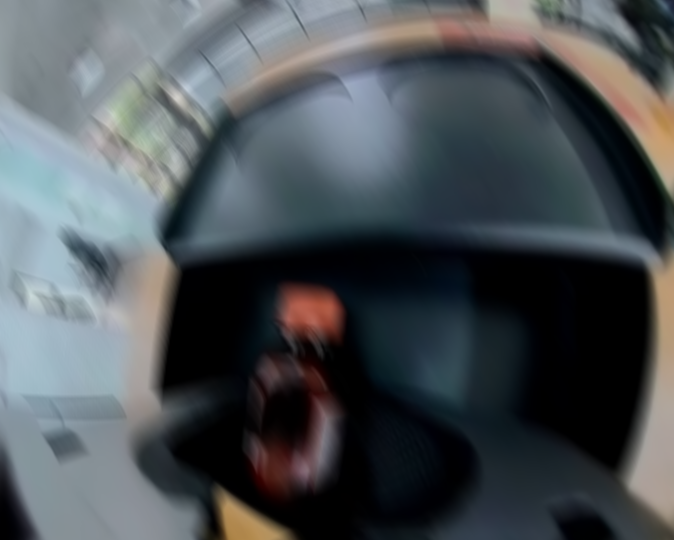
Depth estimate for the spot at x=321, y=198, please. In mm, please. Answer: The camera's distance to the spot at x=321, y=198 comes out to 86 mm.
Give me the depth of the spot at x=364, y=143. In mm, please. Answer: The distance between the lens and the spot at x=364, y=143 is 87 mm.
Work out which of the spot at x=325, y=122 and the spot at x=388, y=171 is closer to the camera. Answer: Looking at the spot at x=325, y=122 and the spot at x=388, y=171, the camera sits closer to the spot at x=388, y=171.
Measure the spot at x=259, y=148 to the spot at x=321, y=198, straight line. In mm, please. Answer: The segment joining the spot at x=259, y=148 and the spot at x=321, y=198 has a length of 65 mm.
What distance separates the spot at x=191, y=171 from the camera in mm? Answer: Looking through the camera, the spot at x=191, y=171 is about 108 mm away.
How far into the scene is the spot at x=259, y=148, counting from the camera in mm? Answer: The spot at x=259, y=148 appears at a camera distance of 111 mm.
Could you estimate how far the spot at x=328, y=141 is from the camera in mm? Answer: The camera sees the spot at x=328, y=141 at a depth of 95 mm.
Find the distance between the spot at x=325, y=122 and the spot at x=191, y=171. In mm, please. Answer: distance from the spot at x=325, y=122 to the spot at x=191, y=171 is roughly 91 mm
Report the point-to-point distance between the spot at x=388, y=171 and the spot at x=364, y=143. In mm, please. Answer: distance from the spot at x=388, y=171 to the spot at x=364, y=143 is roughly 21 mm
